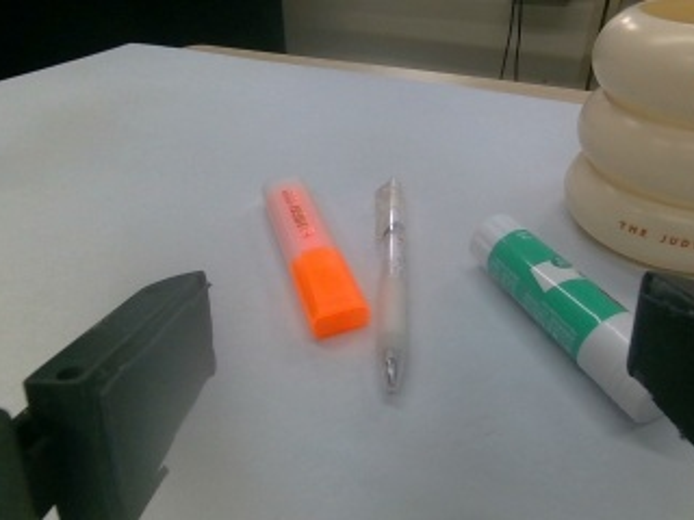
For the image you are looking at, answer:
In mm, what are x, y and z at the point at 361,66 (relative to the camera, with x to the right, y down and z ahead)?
(18, -233, 564)

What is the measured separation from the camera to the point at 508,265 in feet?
0.610

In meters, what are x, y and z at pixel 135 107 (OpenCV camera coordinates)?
(-0.186, -0.135, 0.428)

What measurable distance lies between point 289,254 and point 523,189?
5.62 inches

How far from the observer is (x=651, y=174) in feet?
0.590

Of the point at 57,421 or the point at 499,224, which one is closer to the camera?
the point at 57,421

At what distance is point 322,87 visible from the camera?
17.16 inches

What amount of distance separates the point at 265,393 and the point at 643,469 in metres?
0.123

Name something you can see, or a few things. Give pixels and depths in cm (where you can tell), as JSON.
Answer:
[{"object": "green-and-white glue stick", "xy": [560, 306], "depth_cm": 16.2}, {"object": "orange highlighter", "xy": [315, 256], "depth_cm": 20.7}, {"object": "clear pen", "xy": [389, 284]}]

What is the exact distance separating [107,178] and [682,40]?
0.319m

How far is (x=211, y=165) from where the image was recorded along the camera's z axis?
0.320 meters

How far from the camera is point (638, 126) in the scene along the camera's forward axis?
17.8cm

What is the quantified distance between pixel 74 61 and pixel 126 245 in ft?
1.457

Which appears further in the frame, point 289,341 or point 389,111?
point 389,111

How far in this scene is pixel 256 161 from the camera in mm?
321

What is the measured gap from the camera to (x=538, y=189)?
26.5 centimetres

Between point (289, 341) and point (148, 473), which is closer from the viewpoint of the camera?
point (148, 473)

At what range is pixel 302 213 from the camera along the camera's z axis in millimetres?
237
